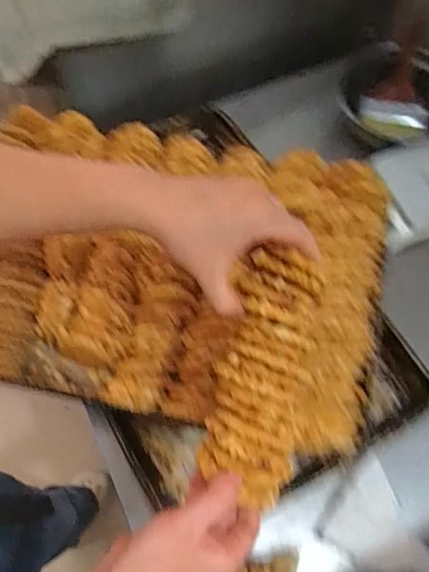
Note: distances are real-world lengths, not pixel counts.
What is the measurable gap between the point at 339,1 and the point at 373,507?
914 millimetres

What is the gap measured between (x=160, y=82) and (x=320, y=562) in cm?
78.8

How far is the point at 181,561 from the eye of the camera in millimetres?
275

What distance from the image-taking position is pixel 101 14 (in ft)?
2.38

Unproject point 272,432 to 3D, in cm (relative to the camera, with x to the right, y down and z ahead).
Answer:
(4.6, 12.2, 33.8)

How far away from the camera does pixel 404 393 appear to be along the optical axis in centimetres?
61.7

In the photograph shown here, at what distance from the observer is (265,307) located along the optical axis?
38.0 cm

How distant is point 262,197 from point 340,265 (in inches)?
8.18

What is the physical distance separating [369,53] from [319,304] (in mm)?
569

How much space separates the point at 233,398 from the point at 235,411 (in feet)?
0.04

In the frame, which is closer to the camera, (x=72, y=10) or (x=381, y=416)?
(x=381, y=416)

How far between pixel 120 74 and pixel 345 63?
397 millimetres

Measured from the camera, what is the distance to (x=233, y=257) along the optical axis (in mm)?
378

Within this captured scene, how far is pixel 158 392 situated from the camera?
1.637 feet

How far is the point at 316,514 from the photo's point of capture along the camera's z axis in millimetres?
527

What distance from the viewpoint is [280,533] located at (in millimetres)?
522

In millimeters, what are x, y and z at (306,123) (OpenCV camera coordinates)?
(190, -321, 1103)

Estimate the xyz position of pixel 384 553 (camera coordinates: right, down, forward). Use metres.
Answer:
(0.215, 0.342, 0.510)

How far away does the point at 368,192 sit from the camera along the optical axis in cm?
64.6
